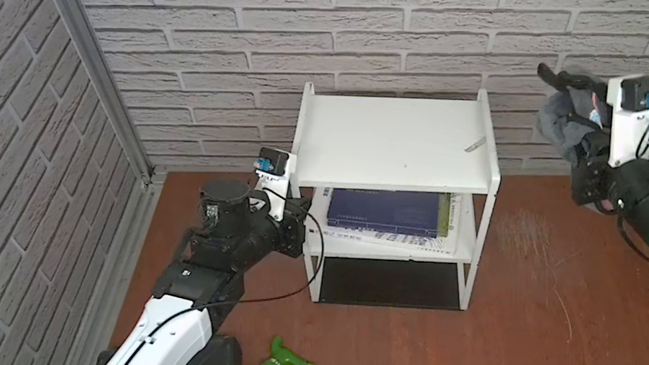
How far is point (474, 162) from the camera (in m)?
0.768
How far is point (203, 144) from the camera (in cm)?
121.2
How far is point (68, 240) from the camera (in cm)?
96.4
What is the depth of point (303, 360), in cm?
92.6
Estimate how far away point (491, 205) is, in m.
0.753
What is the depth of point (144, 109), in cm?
112.8
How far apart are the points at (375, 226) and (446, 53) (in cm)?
40.6
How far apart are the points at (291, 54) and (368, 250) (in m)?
0.435
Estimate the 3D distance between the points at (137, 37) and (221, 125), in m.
0.246
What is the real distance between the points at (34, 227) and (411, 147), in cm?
63.1
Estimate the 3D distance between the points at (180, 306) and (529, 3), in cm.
79.9
